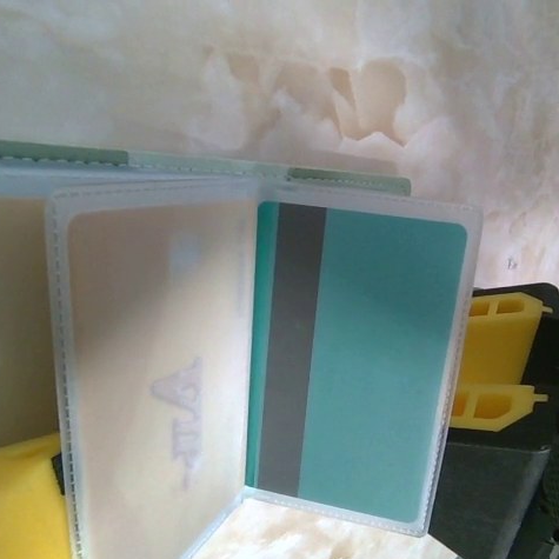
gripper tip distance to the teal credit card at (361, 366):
2.2 centimeters.
